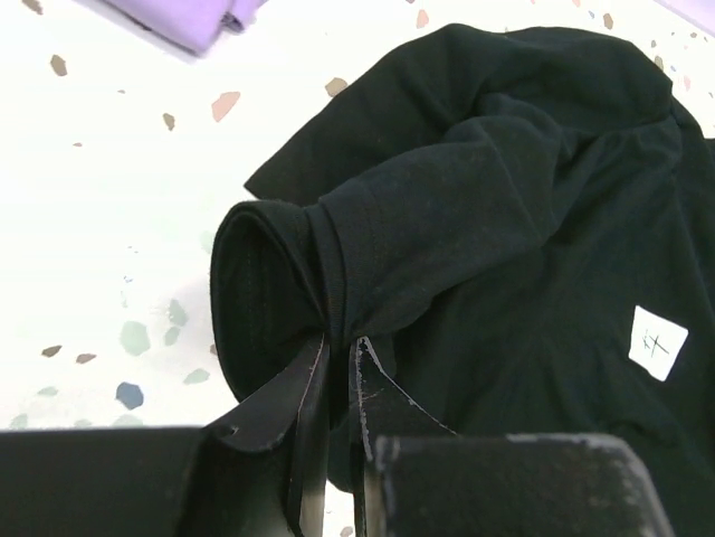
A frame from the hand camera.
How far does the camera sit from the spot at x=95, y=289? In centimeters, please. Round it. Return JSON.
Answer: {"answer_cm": 24}
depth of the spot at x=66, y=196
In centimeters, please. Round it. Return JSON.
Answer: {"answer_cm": 24}
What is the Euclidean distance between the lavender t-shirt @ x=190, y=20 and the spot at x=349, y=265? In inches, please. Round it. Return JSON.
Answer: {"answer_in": 8}
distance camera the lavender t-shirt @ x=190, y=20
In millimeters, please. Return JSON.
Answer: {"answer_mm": 256}
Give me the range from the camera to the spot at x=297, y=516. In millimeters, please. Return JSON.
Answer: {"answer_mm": 80}
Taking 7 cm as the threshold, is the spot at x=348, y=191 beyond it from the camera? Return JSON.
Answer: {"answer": true}
